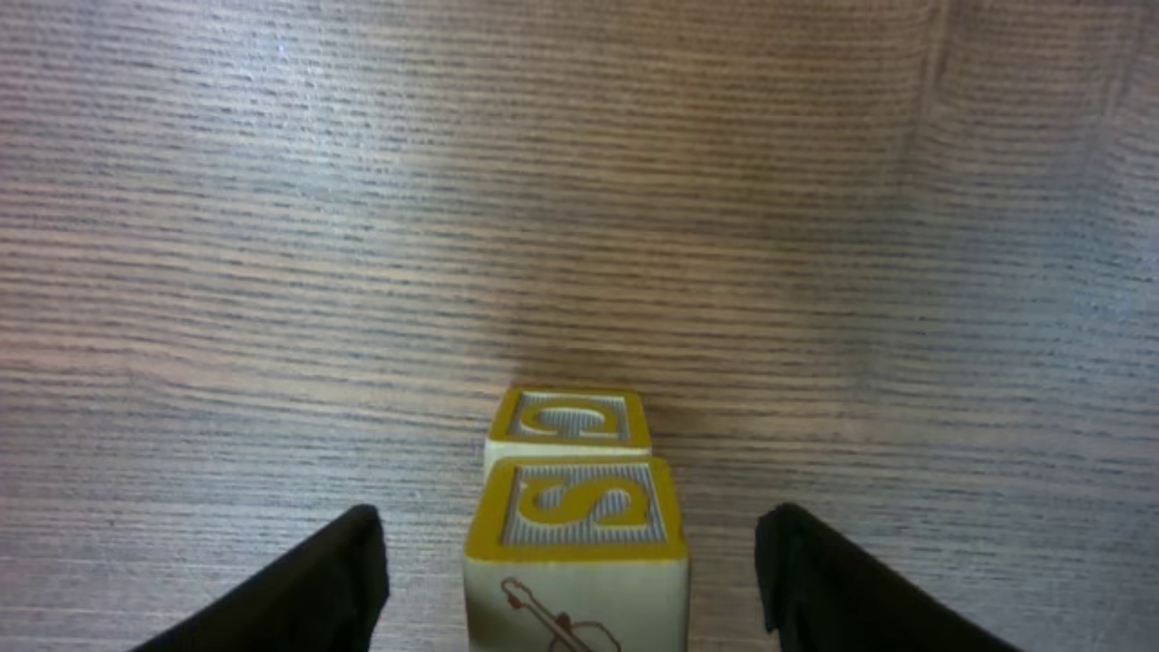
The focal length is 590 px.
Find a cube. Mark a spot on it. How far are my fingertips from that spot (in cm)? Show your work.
Where the fingertips would meet: pixel (575, 535), depth ~ 9.5 cm
Cube: pixel (576, 549), depth ~ 7.9 cm
Ahead = object depth - fingertip depth = 7.9 - 9.5 = -1.6 cm
Right of the fingertips ~ 0.0 cm
Down from the fingertips ~ -0.4 cm
Total distance = sqrt(ahead**2 + right**2 + down**2) = sqrt((-1.6)**2 + 0.0**2 + (-0.4)**2) = 1.6 cm
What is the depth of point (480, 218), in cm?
12.3
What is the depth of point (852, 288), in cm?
12.6
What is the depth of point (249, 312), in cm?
12.9
